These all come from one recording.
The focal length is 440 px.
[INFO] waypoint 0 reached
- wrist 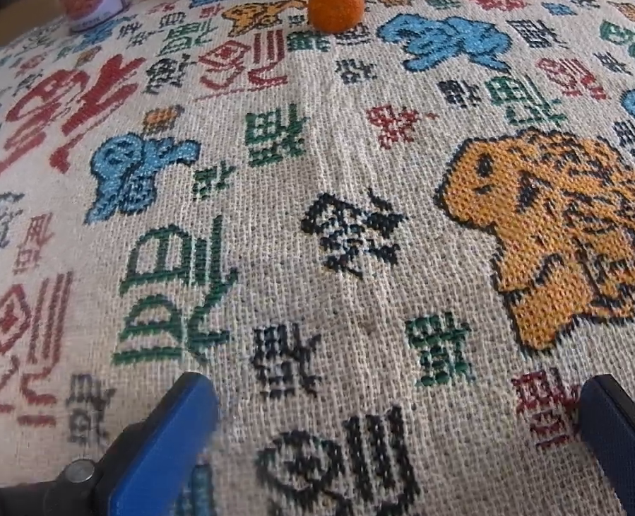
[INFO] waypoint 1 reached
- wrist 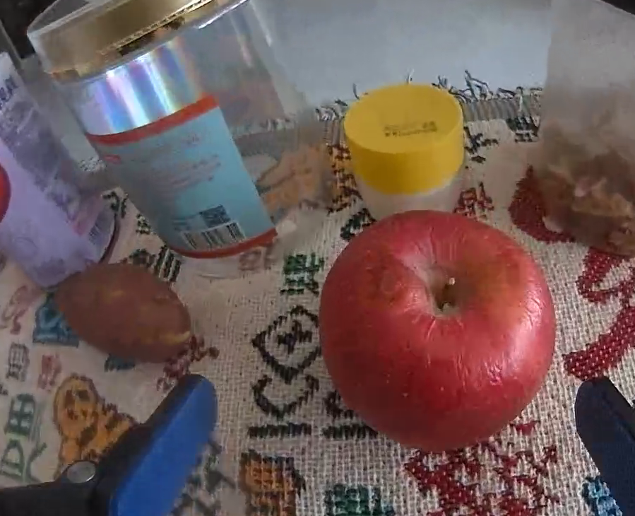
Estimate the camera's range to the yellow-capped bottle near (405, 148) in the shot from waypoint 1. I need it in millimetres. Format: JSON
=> {"answer_mm": 144}
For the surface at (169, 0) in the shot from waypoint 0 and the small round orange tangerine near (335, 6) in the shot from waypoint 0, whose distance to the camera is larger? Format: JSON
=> {"answer": "surface at (169, 0) in the shot from waypoint 0"}
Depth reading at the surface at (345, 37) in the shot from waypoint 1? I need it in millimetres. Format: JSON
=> {"answer_mm": 1275}
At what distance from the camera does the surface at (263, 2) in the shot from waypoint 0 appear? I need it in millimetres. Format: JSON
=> {"answer_mm": 271}
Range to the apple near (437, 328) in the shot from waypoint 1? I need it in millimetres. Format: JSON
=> {"answer_mm": 96}
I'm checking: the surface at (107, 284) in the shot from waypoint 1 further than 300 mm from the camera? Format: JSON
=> {"answer": false}
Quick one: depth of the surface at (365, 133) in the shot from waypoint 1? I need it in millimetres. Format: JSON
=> {"answer_mm": 153}
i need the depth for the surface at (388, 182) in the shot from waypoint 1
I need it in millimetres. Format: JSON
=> {"answer_mm": 156}
